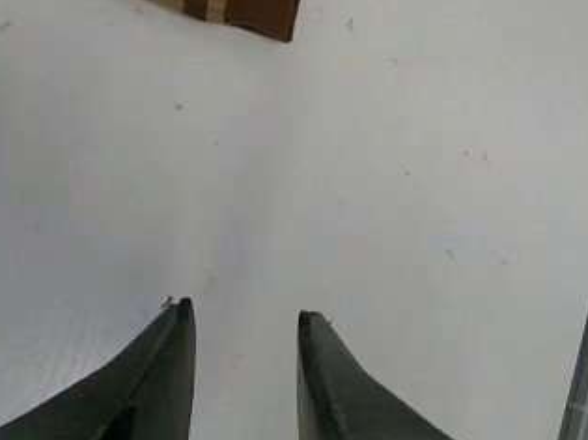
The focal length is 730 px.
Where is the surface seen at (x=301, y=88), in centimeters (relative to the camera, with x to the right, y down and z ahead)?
(0.3, -6.2, 34.7)

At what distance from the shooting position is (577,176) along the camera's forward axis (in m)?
0.444

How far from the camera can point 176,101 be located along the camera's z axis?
0.313 meters

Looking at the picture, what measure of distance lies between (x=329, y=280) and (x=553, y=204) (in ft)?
0.534

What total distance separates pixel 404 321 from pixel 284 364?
0.235ft

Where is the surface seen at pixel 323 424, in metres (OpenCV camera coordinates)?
(0.004, 0.025, 0.088)

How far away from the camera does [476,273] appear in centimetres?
39.8

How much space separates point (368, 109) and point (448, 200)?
0.068m

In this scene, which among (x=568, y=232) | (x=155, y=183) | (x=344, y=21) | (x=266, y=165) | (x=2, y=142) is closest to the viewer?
(x=2, y=142)

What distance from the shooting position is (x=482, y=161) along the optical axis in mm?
404

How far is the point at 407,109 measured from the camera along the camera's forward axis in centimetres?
37.9

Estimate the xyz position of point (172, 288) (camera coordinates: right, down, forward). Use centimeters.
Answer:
(-5.1, 2.9, 30.8)

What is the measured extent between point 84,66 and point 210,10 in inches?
2.34

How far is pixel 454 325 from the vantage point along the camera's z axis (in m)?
0.387

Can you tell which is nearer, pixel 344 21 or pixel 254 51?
pixel 254 51

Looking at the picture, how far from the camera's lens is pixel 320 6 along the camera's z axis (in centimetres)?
35.4

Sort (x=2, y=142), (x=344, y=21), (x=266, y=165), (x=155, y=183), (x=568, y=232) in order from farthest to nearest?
(x=568, y=232), (x=344, y=21), (x=266, y=165), (x=155, y=183), (x=2, y=142)

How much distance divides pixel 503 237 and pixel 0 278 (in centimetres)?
26.5

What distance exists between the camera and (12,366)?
0.273 metres

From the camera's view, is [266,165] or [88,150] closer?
[88,150]

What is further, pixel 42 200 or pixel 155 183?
pixel 155 183

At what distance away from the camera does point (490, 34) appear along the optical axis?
41.2 cm

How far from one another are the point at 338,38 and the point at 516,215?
146mm
